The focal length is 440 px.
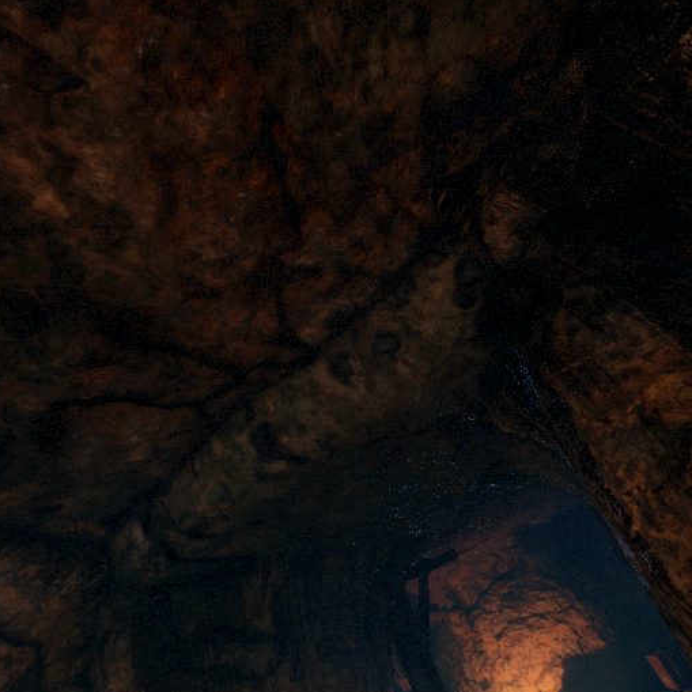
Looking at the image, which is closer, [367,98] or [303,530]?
[367,98]

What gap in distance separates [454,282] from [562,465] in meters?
3.40

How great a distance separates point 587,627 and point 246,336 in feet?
36.2

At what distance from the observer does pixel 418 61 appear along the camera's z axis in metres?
2.84

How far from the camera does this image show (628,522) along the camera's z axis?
263 cm

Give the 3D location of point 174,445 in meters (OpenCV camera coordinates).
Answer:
(-1.88, 1.11, 4.83)

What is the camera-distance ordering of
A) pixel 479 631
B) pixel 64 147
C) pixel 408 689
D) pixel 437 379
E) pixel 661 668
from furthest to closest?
1. pixel 408 689
2. pixel 479 631
3. pixel 661 668
4. pixel 437 379
5. pixel 64 147

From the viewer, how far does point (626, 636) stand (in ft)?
30.2

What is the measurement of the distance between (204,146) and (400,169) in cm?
138

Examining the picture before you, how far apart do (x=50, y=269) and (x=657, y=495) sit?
4185mm

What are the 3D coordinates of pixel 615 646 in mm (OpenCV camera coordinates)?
(6133, 6846, 9183)

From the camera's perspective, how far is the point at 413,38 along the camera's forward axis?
2747mm

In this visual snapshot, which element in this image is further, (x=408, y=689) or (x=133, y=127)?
(x=408, y=689)

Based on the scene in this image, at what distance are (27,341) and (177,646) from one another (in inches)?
164

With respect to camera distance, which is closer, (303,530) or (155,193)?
(155,193)

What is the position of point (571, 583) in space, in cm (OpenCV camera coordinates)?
(562, 593, 1020)

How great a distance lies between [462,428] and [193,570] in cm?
390

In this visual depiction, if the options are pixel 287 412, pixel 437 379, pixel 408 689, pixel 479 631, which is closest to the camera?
pixel 437 379

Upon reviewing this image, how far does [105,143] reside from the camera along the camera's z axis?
2.70 m

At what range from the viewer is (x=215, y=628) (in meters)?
5.53

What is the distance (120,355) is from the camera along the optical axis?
3.83m

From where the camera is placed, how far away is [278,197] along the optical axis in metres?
3.25

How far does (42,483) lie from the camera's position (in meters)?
4.46
